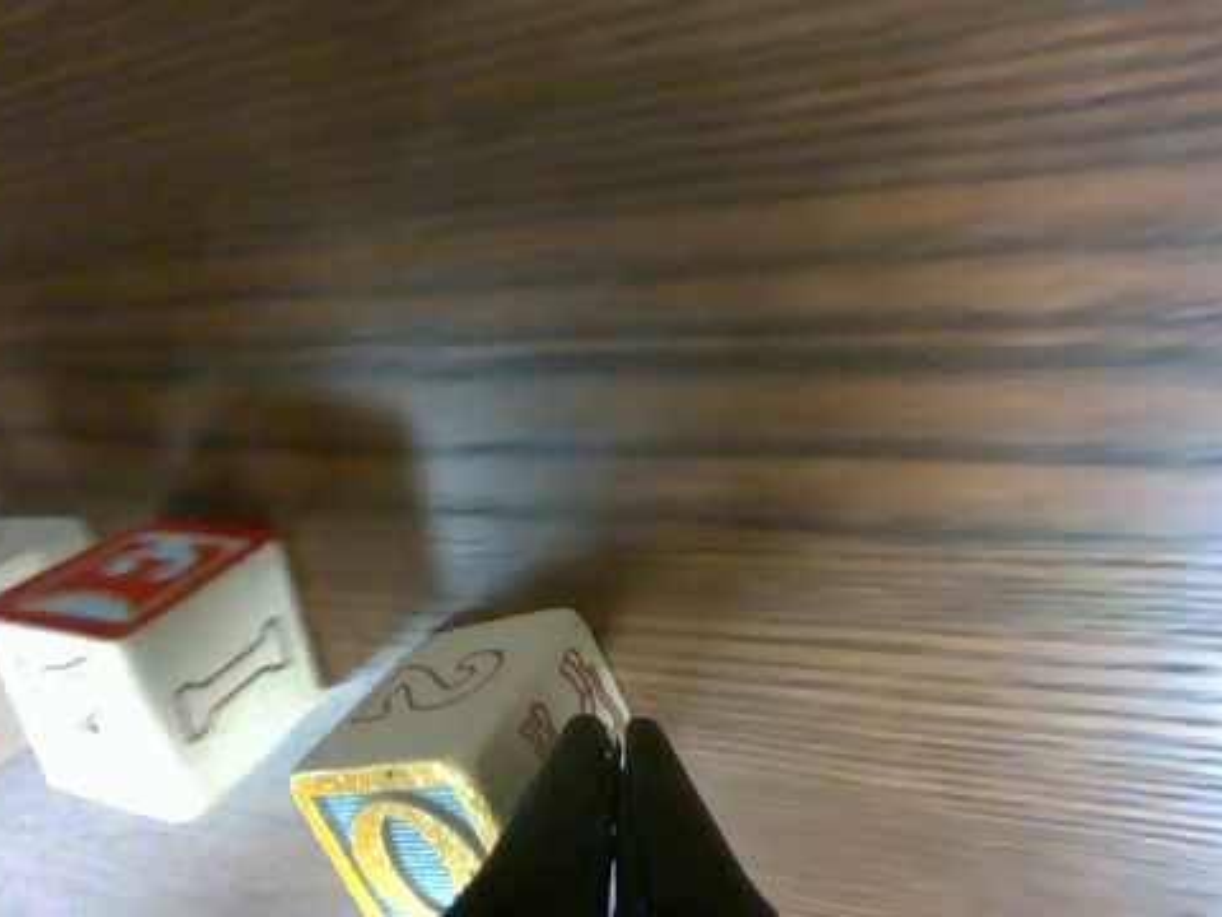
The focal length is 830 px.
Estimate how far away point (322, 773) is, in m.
0.096
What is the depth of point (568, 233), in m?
0.092
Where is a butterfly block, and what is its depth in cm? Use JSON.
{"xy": [148, 648], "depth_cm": 10.7}
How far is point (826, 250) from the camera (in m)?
0.083
